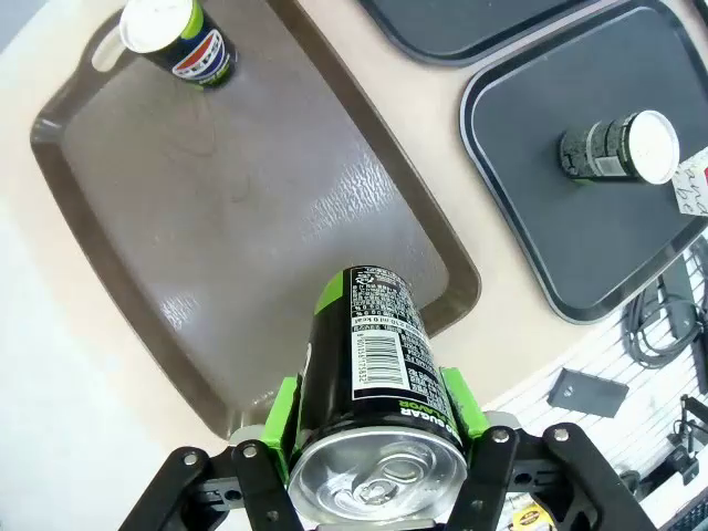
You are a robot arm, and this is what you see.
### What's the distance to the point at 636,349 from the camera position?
51.8 cm

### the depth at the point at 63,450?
39.9 cm

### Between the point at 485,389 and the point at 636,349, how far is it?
34.8 cm

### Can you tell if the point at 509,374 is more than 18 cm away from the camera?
Yes

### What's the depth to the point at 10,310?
35.5 cm

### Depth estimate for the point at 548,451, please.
8.6 cm

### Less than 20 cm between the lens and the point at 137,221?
No

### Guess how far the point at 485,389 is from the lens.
37.7 cm

